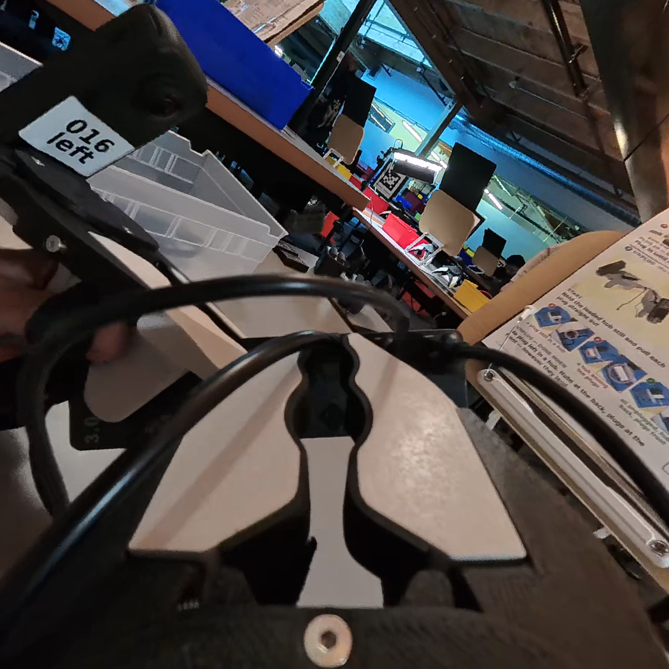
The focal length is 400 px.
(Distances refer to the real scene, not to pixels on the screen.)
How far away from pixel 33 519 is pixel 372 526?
21.1 cm

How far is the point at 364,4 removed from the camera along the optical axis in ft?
4.870

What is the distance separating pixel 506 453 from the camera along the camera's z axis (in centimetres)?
8.3

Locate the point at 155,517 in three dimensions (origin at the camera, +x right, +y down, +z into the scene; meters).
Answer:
(-0.031, 0.032, 0.067)

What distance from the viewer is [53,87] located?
0.176 meters

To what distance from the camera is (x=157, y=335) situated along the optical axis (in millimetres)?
150

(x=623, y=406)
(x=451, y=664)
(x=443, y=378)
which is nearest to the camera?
(x=451, y=664)

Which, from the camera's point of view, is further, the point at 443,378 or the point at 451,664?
the point at 443,378

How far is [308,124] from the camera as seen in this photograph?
280.9 cm

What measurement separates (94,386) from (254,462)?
4.55 inches

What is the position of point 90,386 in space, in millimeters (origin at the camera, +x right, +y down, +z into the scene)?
(-99, 22, 161)

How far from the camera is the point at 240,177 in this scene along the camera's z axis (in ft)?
3.238

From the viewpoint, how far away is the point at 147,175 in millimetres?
569

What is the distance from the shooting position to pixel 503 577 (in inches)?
2.34

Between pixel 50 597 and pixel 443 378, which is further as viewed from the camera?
pixel 443 378

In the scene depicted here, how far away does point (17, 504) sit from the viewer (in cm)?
19.5

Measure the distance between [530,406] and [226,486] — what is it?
15.10 inches

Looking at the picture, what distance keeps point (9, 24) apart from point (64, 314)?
0.666 meters

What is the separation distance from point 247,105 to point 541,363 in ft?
2.412

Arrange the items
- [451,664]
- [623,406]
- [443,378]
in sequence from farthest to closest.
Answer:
1. [623,406]
2. [443,378]
3. [451,664]

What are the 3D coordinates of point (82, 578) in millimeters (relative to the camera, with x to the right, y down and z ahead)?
(-38, 37, 57)

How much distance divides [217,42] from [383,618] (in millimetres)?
896
